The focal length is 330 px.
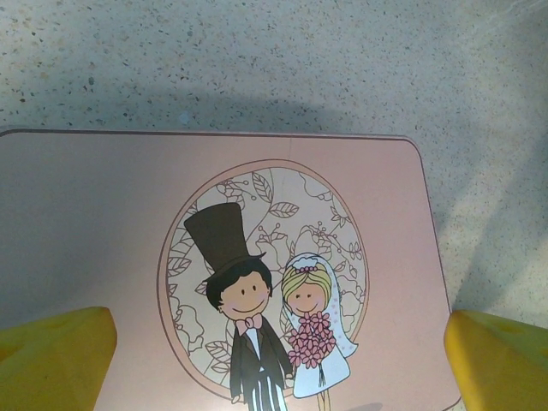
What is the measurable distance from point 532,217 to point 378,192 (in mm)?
375

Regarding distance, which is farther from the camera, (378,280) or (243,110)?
(243,110)

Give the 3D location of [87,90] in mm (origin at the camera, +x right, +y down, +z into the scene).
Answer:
(-124, -76, 219)

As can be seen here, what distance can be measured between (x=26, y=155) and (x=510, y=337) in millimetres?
163

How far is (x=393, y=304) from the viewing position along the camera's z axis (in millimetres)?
198

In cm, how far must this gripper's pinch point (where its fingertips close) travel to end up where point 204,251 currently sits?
6.9

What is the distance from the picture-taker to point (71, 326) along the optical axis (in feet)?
0.25

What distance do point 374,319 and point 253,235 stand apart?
0.290 feet

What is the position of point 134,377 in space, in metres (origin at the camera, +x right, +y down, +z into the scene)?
(-0.055, 0.069, 0.131)

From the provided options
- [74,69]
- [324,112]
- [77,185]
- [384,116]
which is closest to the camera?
[77,185]

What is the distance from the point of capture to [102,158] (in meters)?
0.14

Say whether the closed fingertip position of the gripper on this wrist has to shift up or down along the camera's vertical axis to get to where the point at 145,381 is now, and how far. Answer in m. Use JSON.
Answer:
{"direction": "down", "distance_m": 0.037}

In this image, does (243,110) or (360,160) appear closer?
(360,160)

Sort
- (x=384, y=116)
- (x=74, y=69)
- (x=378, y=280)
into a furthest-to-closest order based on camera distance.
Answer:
1. (x=384, y=116)
2. (x=74, y=69)
3. (x=378, y=280)

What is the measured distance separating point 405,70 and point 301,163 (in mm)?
265

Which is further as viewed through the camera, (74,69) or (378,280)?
(74,69)

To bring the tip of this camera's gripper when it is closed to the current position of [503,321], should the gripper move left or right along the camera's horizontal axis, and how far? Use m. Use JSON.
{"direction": "right", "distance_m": 0.055}

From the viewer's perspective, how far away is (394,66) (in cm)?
36.6

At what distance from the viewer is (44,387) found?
67 millimetres

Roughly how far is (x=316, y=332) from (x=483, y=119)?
0.40 metres

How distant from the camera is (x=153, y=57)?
243 millimetres

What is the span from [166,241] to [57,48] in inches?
6.54

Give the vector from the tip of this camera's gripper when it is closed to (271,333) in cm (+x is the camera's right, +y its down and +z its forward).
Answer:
(-0.2, 2.8, 6.7)

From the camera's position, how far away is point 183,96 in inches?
9.81

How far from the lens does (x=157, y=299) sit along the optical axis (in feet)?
0.46

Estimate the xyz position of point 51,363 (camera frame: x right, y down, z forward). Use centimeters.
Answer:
(-4.6, 3.3, 6.9)

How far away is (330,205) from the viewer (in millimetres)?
188
